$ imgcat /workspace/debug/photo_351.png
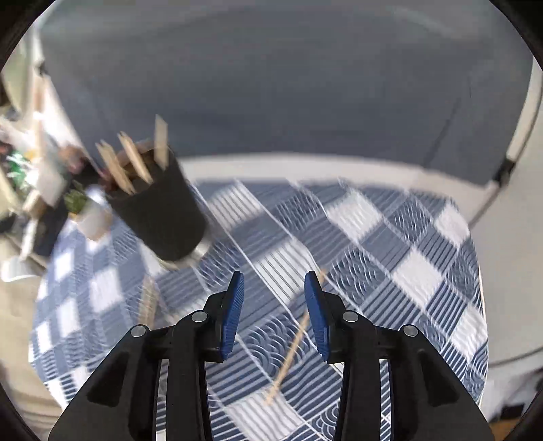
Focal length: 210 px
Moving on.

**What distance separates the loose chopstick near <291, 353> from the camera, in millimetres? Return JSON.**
{"estimate_mm": 221}

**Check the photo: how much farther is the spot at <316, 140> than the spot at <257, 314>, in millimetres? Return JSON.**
{"estimate_mm": 114}

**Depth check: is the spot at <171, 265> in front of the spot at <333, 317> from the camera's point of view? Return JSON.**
{"estimate": false}

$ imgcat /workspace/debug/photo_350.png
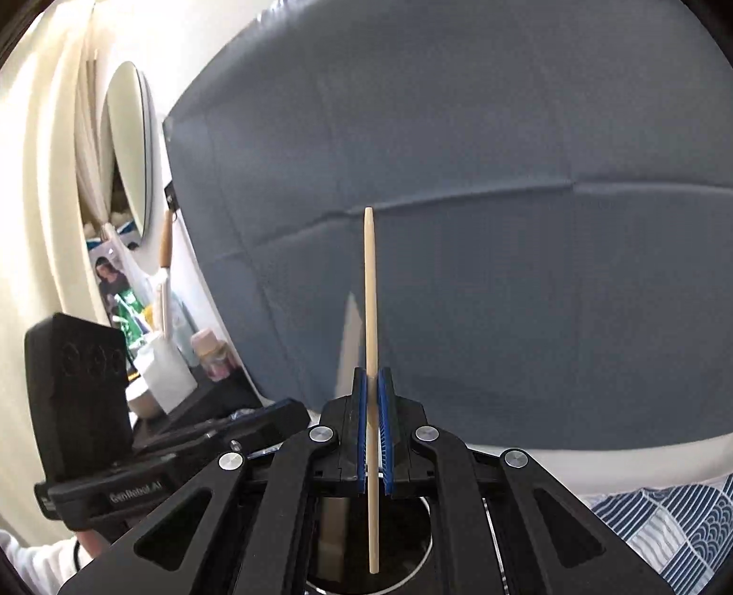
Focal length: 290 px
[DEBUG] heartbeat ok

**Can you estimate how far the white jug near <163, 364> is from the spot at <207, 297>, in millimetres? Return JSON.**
{"estimate_mm": 169}

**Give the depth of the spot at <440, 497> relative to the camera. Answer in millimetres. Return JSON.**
{"estimate_mm": 54}

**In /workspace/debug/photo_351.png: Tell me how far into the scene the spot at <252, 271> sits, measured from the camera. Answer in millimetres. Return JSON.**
{"estimate_mm": 288}

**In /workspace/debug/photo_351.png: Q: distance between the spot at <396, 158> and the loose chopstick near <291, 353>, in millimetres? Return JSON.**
{"estimate_mm": 402}

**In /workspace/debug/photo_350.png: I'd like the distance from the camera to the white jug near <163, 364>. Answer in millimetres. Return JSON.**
{"estimate_mm": 473}

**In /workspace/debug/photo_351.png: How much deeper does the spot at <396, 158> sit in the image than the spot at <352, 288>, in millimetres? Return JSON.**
{"estimate_mm": 101}

